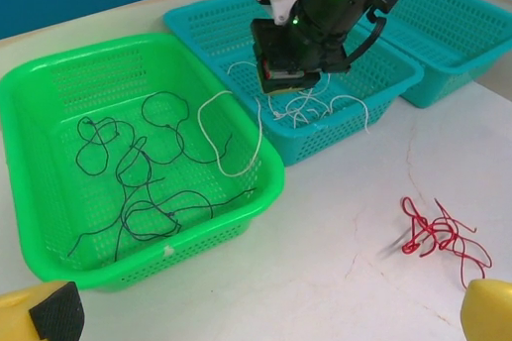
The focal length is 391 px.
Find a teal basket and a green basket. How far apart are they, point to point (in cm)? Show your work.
Teal basket: at (214, 11), depth ≈ 66.4 cm
Green basket: at (8, 95), depth ≈ 48.8 cm
Difference in the image plane ≈ 29.3 cm
Depth difference = 66.4 - 48.8 = 17.6 cm
Distance = √(difference in the image plane² + depth difference²) = √(29.3² + 17.6²) = 34.2 cm
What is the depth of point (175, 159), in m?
0.545
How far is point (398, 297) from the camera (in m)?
0.427
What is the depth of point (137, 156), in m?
0.546
